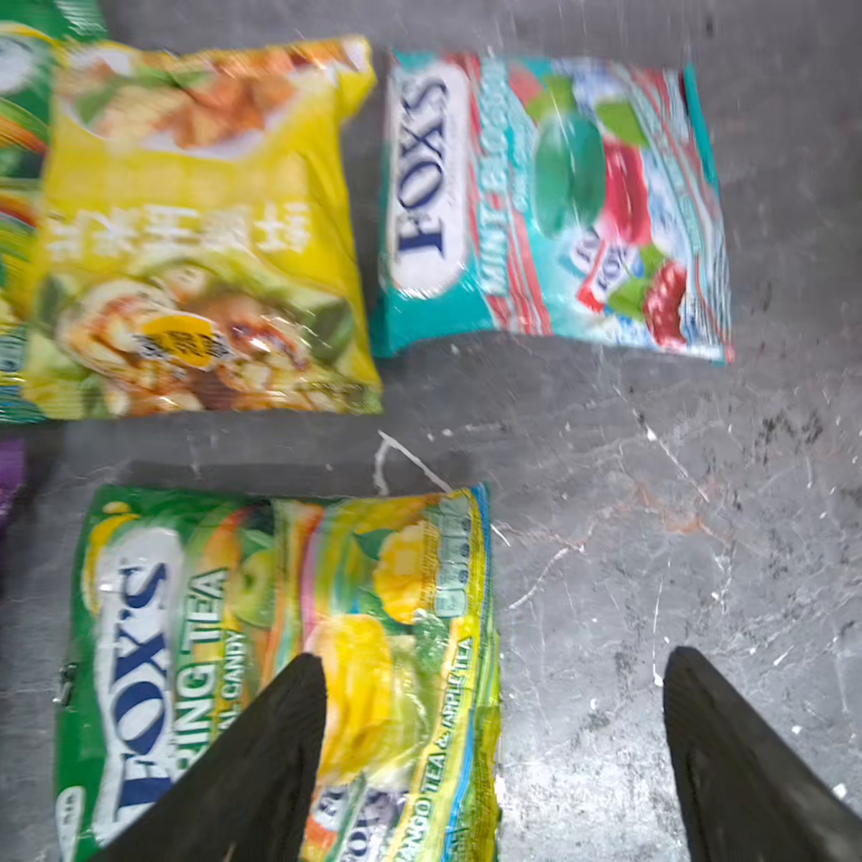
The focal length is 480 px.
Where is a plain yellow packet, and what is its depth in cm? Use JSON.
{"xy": [201, 232], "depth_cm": 16.2}
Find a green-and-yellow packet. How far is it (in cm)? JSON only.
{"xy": [358, 618], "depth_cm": 16.0}
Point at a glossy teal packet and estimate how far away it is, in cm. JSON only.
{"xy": [551, 209], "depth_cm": 18.8}
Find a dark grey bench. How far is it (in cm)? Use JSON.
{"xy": [851, 597], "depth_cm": 20.8}
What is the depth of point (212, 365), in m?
0.175
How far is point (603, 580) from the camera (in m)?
0.201
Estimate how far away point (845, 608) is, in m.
0.207
